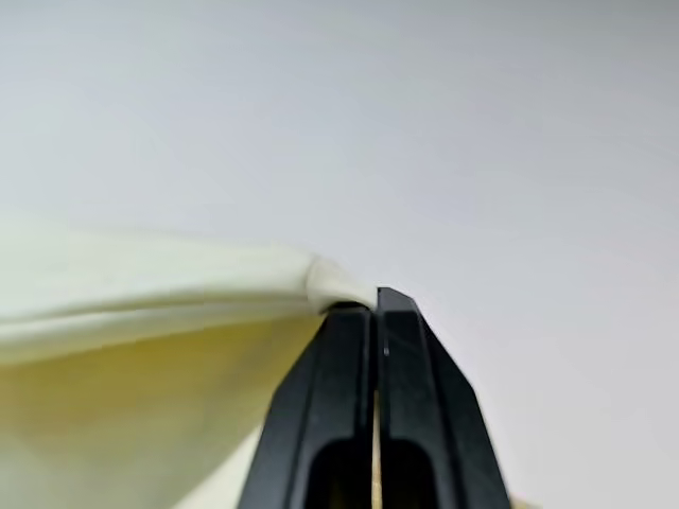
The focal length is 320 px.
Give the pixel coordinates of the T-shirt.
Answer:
[150,318]

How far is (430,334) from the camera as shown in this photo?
0.072 metres

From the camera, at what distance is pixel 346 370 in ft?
0.212

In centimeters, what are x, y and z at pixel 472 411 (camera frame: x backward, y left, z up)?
(-5.9, -2.4, -2.5)

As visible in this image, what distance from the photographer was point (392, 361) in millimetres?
66

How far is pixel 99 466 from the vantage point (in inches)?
4.87

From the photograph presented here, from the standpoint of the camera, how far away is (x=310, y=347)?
6.5 cm

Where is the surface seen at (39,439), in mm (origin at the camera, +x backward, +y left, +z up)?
(-123, 118, -64)

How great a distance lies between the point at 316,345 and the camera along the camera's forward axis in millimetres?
65

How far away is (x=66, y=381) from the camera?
124 millimetres

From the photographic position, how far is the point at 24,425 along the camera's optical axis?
122 millimetres
